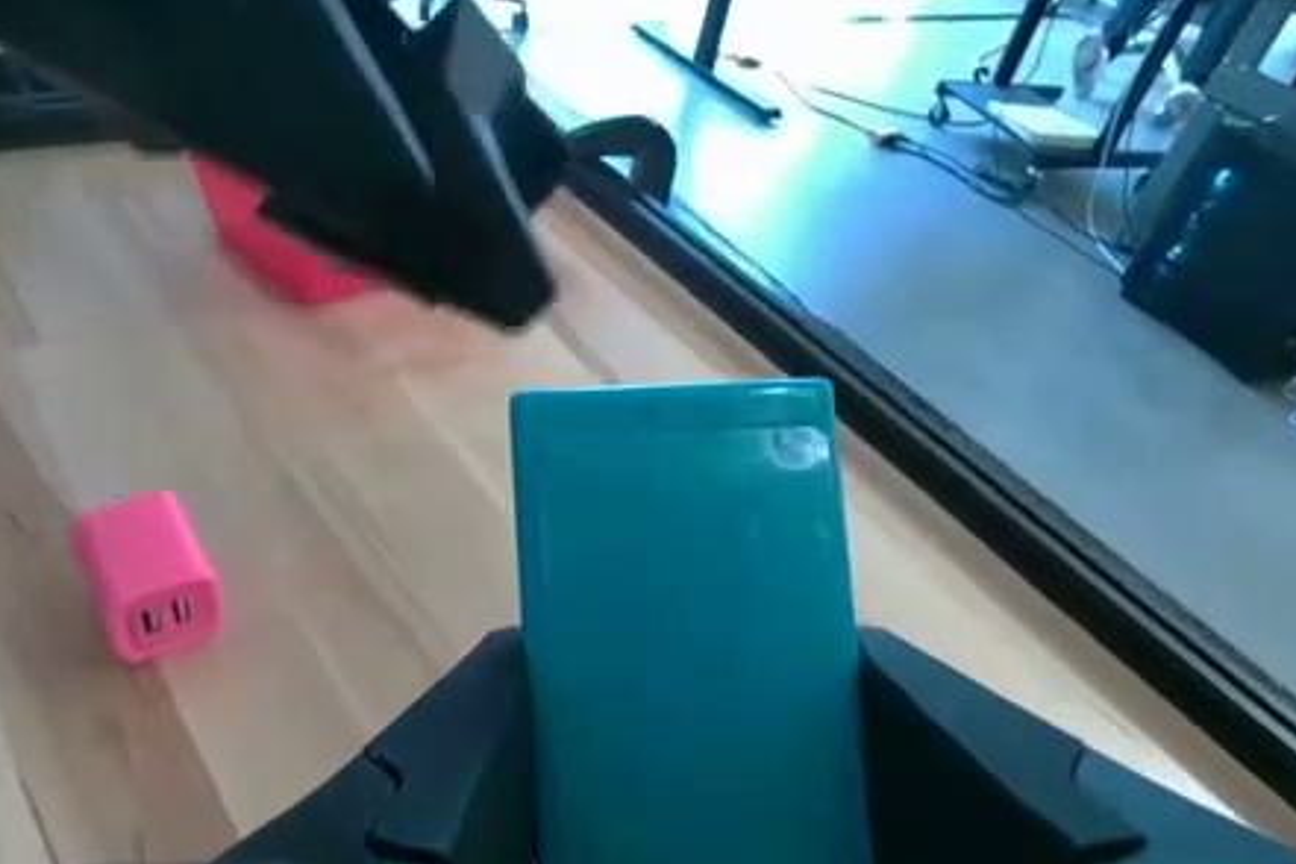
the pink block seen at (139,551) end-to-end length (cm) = 5.1
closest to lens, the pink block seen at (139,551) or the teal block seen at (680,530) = teal block
